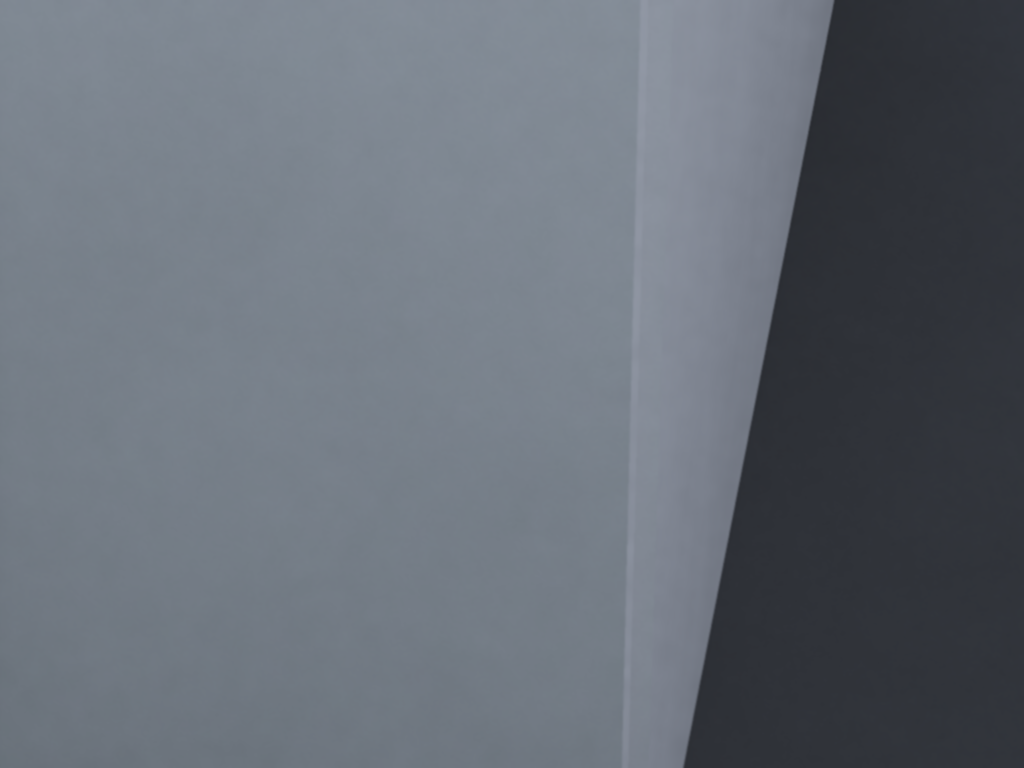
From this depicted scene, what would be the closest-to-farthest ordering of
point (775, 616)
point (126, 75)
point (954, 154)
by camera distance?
point (126, 75), point (775, 616), point (954, 154)

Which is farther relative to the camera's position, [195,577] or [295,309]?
[195,577]

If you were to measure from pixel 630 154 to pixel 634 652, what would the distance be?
4.05 inches

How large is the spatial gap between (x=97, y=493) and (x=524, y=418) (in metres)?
0.074

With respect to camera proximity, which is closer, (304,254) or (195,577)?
(304,254)

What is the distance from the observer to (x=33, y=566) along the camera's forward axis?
466 millimetres

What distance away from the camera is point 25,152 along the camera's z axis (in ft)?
1.356

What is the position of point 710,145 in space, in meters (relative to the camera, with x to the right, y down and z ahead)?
(0.033, -0.039, 0.464)

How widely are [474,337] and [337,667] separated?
76 mm

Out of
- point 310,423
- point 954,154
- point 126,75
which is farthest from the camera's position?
point 954,154

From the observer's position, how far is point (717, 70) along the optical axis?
0.462 meters

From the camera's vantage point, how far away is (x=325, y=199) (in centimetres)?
40.8

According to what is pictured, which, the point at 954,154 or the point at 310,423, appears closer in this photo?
the point at 310,423

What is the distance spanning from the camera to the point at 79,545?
1.511ft

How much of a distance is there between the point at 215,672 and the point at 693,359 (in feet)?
0.316

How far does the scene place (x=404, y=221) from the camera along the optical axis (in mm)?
408

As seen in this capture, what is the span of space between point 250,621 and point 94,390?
0.050 m

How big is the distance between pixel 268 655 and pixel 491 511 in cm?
5.3

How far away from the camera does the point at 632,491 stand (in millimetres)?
437

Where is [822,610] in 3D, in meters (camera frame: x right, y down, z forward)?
(0.065, 0.047, 0.589)

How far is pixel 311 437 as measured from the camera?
0.437m

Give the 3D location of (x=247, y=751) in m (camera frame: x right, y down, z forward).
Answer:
(-0.045, 0.063, 0.483)

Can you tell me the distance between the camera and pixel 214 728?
48.1 cm
